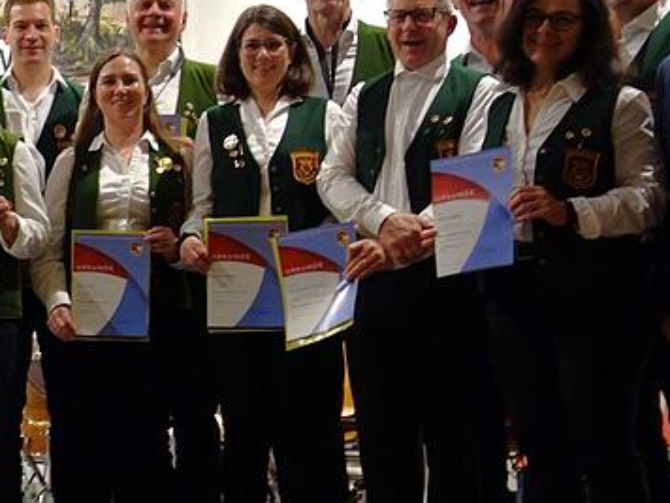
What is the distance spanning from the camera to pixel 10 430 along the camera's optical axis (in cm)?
428

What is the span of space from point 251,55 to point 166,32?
717 mm

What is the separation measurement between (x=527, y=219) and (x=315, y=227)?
2.73ft

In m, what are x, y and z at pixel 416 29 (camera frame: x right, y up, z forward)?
(0.20, 0.55, 3.97)

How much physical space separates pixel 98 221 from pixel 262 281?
60cm

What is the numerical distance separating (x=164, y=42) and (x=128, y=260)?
0.93 metres

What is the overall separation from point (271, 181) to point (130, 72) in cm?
54

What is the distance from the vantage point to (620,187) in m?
3.53

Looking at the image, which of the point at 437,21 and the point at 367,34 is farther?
the point at 367,34

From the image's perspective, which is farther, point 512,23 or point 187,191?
point 187,191

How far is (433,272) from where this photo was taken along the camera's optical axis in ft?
12.6

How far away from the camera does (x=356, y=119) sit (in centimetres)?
403

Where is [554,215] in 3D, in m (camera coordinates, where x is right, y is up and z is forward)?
(0.47, 0.08, 3.45)

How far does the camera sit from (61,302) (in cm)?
432

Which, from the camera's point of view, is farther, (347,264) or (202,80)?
(202,80)

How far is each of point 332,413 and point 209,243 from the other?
55 cm

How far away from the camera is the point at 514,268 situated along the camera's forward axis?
3.57 m

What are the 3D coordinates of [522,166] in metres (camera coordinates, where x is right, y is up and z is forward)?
(0.42, 0.19, 3.61)

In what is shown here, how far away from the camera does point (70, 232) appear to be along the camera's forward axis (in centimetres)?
440

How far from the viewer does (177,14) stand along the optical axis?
192 inches

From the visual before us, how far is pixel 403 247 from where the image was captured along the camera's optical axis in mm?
3771
